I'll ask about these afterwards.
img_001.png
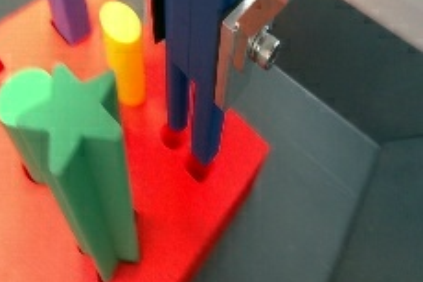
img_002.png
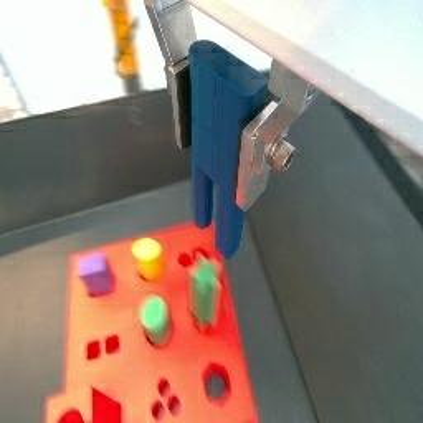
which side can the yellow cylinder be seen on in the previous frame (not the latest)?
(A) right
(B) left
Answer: B
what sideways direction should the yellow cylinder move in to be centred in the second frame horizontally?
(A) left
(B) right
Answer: B
